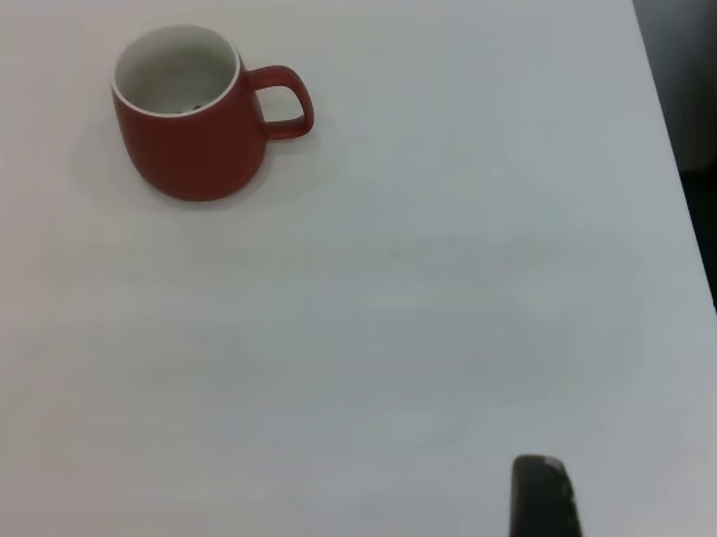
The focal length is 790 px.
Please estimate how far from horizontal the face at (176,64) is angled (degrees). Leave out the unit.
85
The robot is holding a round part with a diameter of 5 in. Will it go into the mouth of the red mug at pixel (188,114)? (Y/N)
N
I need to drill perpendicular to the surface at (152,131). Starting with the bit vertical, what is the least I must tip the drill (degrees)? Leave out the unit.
86
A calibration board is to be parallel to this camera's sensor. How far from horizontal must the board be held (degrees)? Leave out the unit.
30
